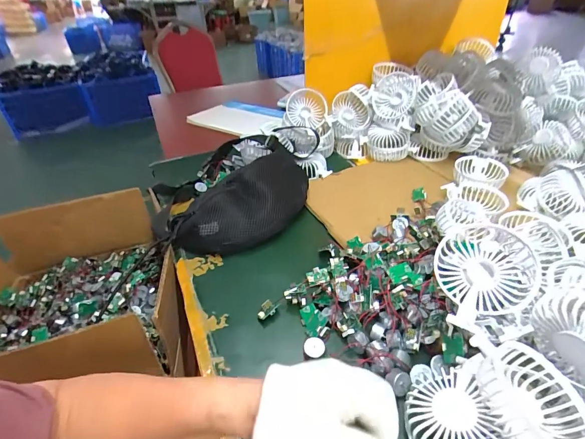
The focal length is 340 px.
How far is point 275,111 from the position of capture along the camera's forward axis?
1.101m

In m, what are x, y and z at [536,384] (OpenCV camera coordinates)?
(0.216, 0.146, 0.301)

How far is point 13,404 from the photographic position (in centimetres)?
24.2

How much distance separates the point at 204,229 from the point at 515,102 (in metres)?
0.654

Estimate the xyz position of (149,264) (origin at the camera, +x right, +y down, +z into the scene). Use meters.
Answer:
(-0.287, 0.091, 0.679)

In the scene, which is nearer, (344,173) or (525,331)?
(525,331)

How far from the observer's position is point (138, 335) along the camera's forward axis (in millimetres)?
422

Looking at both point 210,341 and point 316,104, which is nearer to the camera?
point 210,341

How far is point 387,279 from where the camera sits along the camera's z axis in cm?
41.8

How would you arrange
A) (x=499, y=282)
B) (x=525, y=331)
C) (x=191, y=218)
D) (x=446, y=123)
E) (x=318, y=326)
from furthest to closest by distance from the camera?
(x=446, y=123) → (x=191, y=218) → (x=318, y=326) → (x=499, y=282) → (x=525, y=331)

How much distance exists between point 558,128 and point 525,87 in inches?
4.11

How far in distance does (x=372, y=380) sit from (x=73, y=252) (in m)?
0.683

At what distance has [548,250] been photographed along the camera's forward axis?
0.442 metres

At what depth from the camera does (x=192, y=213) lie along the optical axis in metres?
0.541

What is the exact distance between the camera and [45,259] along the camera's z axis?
695 mm

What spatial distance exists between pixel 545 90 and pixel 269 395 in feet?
2.730

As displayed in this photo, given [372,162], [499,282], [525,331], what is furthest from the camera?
[372,162]

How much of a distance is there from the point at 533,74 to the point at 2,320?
112.4 cm

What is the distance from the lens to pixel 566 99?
0.769 metres

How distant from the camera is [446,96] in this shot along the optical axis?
626mm

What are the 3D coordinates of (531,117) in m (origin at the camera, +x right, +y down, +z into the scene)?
(0.496, -0.213, 0.706)

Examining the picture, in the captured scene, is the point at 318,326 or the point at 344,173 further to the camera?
the point at 344,173

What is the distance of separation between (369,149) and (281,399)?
62.0 cm
